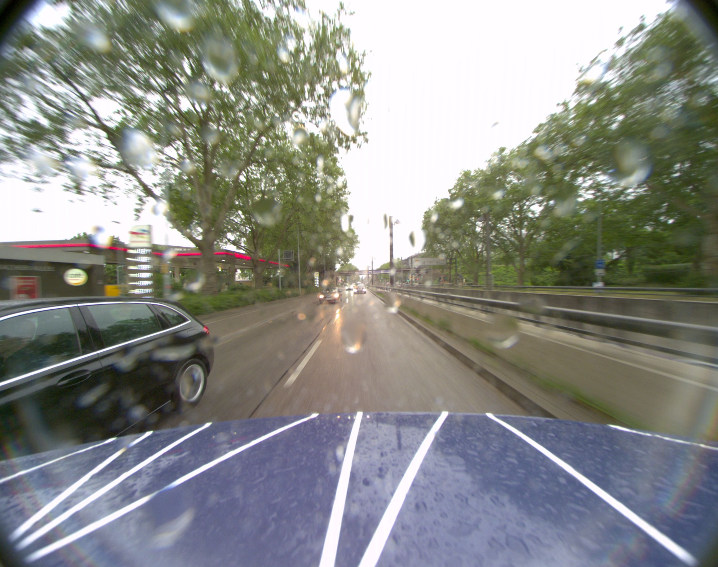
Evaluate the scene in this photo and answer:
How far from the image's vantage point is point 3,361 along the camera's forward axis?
1.97 meters

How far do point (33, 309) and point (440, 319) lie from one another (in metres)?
25.9

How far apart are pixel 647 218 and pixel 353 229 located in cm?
4191

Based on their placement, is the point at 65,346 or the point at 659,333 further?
the point at 659,333

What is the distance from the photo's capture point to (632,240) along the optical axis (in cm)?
3023

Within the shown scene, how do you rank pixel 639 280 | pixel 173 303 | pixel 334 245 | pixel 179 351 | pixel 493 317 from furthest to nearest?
pixel 334 245, pixel 639 280, pixel 173 303, pixel 493 317, pixel 179 351

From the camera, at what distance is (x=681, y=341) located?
7.98 meters

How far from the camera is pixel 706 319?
741 cm

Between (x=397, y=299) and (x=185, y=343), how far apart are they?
13473 mm

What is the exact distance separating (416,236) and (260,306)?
44914 millimetres

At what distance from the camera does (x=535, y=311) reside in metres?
14.7

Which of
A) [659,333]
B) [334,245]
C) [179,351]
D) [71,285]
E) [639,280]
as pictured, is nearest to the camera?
[179,351]

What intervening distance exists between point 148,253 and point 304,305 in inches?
401

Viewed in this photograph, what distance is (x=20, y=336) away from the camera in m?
1.88

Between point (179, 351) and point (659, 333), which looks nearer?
point (179, 351)

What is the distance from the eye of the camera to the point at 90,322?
7.85 feet

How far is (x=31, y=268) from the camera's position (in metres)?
16.8

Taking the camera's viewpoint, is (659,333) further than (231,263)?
No

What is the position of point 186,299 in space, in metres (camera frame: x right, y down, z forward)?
(-9.58, 0.73, 13.85)

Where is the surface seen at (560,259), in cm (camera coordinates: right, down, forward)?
(3239, -436, 4084)

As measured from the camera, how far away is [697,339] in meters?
7.60

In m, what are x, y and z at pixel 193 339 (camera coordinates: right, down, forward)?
(-2.40, 0.75, 3.62)

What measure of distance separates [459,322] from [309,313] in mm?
10524
